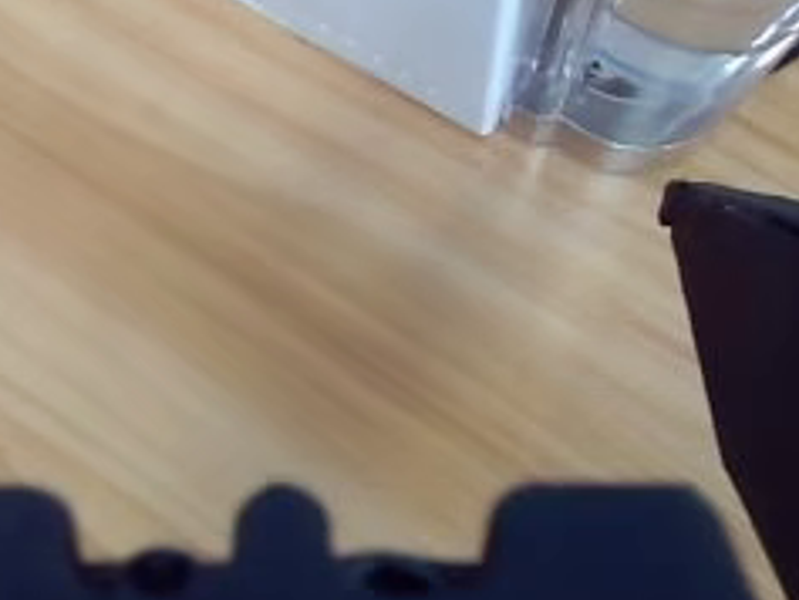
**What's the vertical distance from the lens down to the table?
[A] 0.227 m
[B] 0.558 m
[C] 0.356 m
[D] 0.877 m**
[C] 0.356 m

